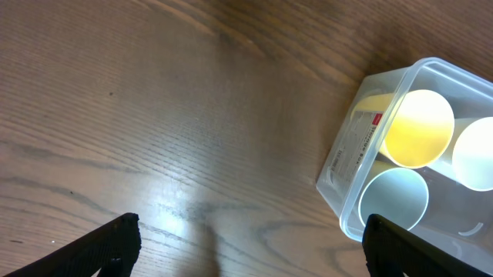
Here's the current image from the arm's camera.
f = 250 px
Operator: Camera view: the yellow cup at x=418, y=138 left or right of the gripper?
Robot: right
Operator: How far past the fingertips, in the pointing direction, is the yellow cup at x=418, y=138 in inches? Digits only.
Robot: 6.5
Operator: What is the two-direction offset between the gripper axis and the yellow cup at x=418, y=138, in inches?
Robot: right by 7.1 / down by 1.6
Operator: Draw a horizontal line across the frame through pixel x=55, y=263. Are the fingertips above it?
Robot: yes
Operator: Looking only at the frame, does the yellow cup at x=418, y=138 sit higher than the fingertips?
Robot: yes
